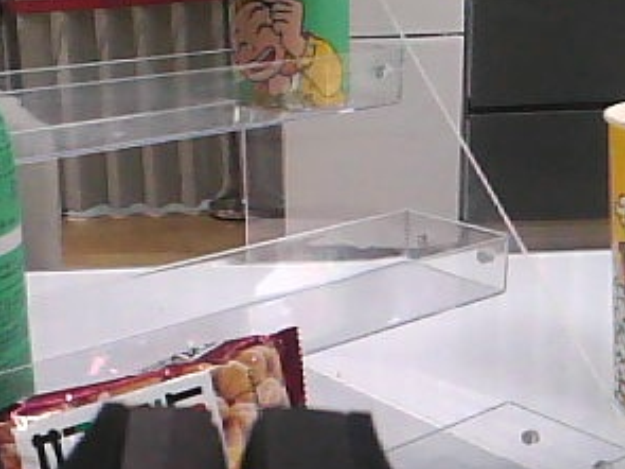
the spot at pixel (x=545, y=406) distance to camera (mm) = 655
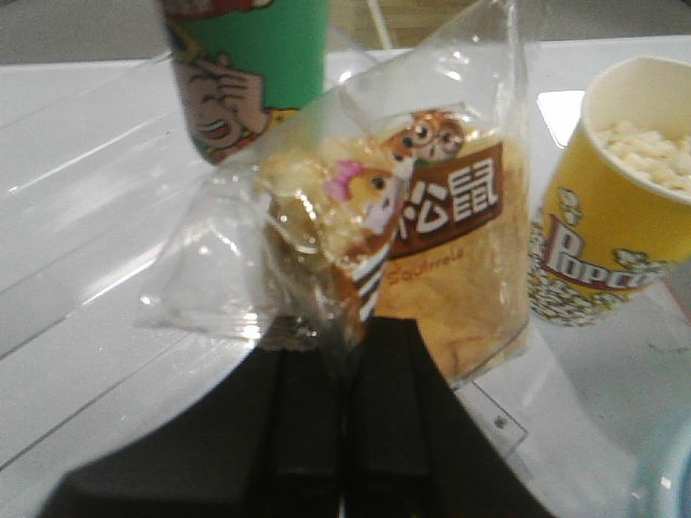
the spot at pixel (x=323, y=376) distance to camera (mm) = 94
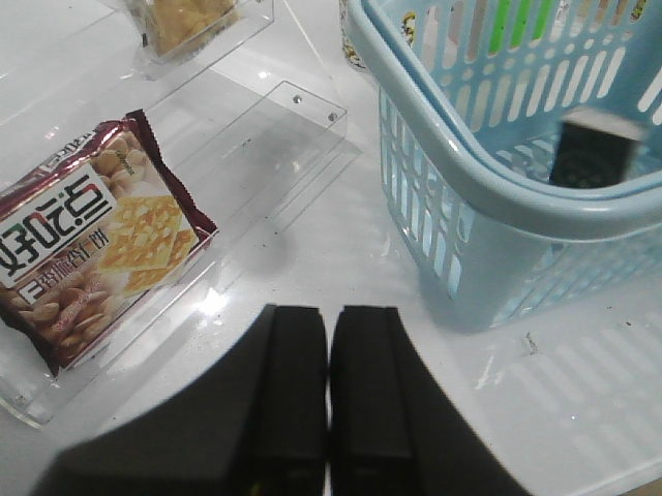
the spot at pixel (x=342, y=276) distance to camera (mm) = 405
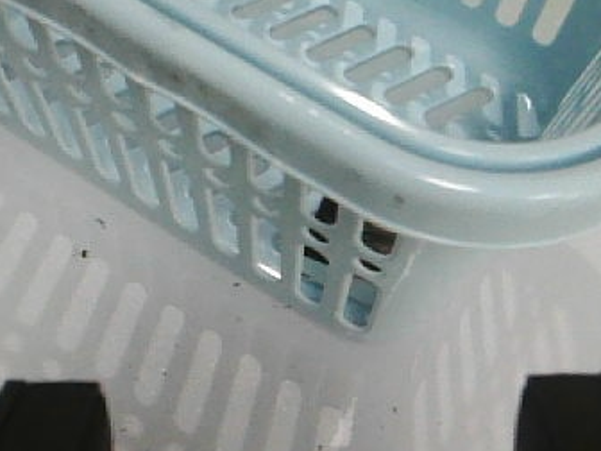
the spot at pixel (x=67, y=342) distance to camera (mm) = 353
